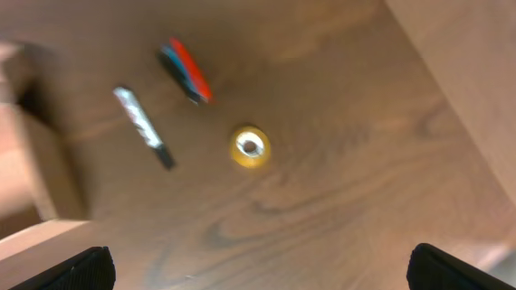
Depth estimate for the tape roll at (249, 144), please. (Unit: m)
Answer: Looks like 0.437 m.
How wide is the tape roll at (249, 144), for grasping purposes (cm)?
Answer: The tape roll at (249, 144): about 5.9 cm.
